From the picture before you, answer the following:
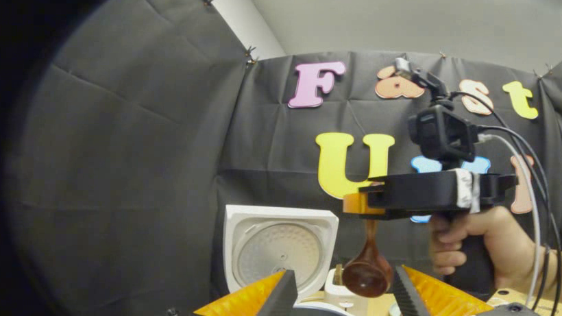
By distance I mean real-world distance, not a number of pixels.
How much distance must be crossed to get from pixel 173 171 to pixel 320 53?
3.681 feet

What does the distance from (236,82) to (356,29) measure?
5.569 ft

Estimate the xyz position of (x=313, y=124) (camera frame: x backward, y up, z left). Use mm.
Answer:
(-1059, 189, -154)

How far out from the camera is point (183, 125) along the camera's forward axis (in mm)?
905

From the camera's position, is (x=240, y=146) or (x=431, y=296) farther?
(x=240, y=146)

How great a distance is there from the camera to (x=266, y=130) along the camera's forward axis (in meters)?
1.132

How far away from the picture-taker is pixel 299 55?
128.7 cm

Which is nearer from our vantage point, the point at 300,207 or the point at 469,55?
the point at 300,207

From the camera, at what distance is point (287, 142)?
1.066 metres

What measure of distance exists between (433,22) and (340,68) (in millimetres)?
1611

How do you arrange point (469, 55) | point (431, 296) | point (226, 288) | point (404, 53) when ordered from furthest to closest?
point (469, 55) → point (404, 53) → point (226, 288) → point (431, 296)

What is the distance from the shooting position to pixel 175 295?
0.699 metres

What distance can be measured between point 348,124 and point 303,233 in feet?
2.356

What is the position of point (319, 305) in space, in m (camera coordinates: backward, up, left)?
(-0.395, -0.384, -0.063)

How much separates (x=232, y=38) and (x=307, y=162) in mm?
969

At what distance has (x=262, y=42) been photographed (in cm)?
213.9

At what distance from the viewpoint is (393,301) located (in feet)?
1.980

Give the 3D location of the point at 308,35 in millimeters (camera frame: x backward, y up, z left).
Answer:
(-2260, 1686, -214)

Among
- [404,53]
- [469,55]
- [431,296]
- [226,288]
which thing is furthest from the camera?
[469,55]

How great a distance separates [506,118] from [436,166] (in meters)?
0.534

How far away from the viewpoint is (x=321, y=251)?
0.459 m

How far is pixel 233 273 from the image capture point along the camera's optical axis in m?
0.361

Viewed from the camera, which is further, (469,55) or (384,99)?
(469,55)
